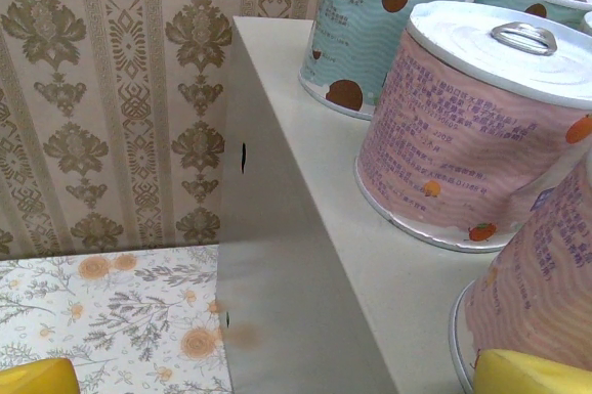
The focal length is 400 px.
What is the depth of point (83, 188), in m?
0.497
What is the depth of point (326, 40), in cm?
19.0
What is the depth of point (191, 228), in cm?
58.6
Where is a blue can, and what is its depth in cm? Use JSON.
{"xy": [363, 17], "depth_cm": 17.3}
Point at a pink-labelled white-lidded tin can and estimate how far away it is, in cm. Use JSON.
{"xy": [467, 148], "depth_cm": 12.2}
